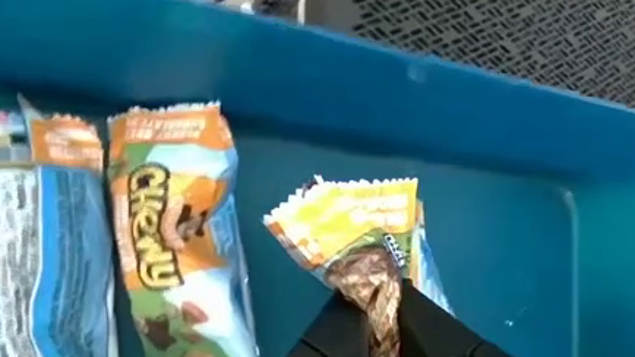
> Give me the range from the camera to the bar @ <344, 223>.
10.1 centimetres.
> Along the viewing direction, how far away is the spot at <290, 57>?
11.0 centimetres.
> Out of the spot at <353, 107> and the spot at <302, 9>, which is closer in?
The spot at <353, 107>.
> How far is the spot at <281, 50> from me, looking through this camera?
10.7 centimetres.
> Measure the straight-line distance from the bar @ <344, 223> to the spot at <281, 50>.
4.1 centimetres.
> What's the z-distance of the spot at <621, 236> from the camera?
18.9 centimetres.
